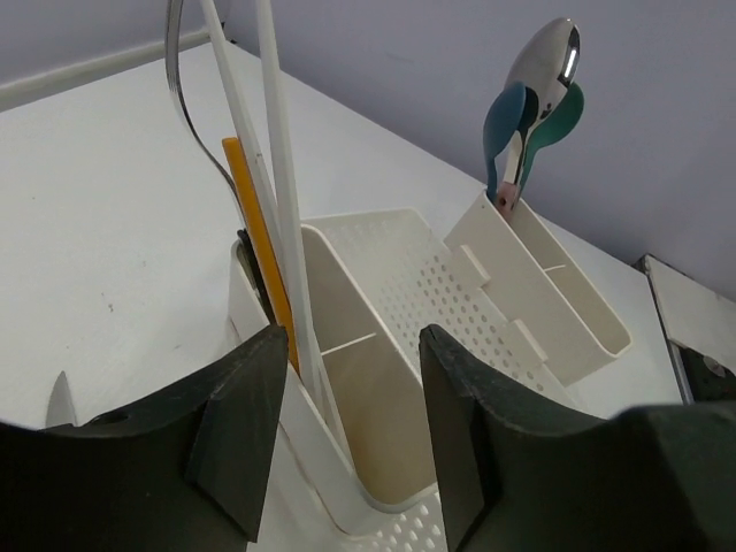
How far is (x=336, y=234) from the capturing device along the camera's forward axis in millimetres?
297

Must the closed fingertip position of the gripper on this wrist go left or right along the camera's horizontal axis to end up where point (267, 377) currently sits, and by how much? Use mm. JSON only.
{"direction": "left", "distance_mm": 21}

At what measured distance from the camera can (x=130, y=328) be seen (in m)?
0.289

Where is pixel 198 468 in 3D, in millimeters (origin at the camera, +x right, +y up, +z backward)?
(-27, -29, -70)

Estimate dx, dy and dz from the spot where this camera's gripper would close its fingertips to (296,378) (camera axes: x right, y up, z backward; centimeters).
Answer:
(-2.1, -1.8, -1.0)

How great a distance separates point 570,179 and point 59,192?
2.083 ft

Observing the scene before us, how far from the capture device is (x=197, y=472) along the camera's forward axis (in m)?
0.070

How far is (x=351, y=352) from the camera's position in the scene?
18.7 centimetres

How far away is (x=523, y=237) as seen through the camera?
1.017 ft

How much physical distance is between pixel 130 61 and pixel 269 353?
54.0cm

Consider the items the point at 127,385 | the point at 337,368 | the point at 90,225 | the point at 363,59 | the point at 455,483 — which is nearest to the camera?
the point at 455,483

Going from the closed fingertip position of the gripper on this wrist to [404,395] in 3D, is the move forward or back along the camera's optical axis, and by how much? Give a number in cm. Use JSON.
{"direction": "forward", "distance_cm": 3.2}

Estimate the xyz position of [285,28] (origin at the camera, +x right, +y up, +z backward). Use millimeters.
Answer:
(-127, 378, -664)

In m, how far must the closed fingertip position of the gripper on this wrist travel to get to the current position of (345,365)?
0.046

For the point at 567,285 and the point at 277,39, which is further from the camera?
the point at 277,39

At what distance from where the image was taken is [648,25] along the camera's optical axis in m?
0.538

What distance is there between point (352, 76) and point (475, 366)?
0.661m

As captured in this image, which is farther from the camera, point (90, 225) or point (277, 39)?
point (277, 39)

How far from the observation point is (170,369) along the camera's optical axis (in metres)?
0.282

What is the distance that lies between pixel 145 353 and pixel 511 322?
23.0 cm

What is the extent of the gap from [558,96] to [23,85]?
0.468 m

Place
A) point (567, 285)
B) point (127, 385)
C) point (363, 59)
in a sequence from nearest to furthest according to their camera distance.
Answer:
point (127, 385), point (567, 285), point (363, 59)

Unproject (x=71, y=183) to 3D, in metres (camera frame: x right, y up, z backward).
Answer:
(-0.235, 0.078, -0.350)

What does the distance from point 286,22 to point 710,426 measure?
0.754 m

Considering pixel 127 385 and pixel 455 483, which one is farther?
pixel 127 385

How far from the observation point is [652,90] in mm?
573

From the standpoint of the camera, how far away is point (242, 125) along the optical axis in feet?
0.430
